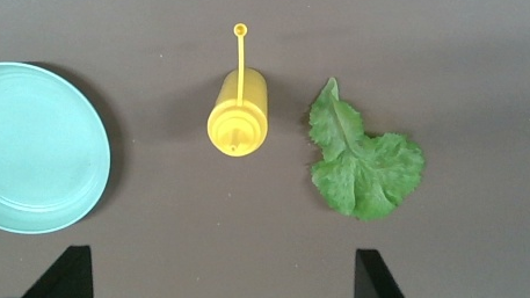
Input: Which way must the yellow squeeze bottle move to reach the green lettuce leaf, left or right?
Output: right
Input: Against the yellow squeeze bottle as a reference, what is the depth of the mint-green plate located at (20, 146) relative to the camera? Answer farther or closer.
Output: farther
Input: Tell me which way the mint-green plate located at (20, 146) should move sideways to be centred in the frame.
Output: right
